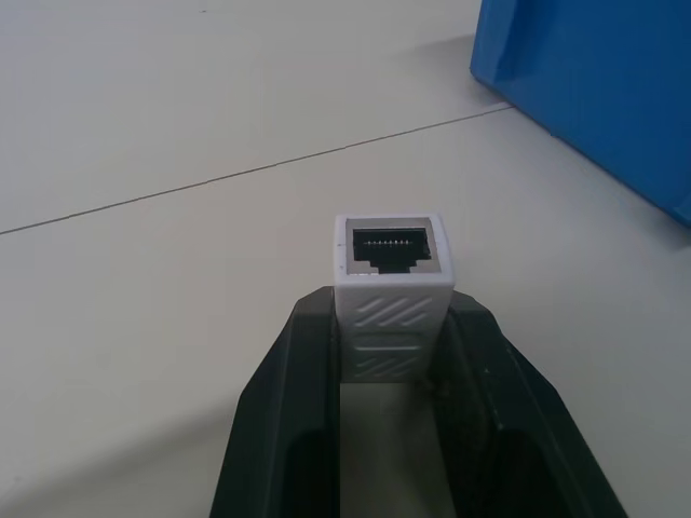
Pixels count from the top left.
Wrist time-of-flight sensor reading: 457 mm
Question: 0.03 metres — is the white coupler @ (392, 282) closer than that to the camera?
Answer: no

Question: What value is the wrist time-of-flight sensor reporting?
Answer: 457 mm

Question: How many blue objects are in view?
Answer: One

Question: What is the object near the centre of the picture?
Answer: A white network cable coupler

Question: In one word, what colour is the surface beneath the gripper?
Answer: White

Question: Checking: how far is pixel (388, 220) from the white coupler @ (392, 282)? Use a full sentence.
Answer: The real-world distance between pixel (388, 220) and the white coupler @ (392, 282) is approximately 0.014 metres.

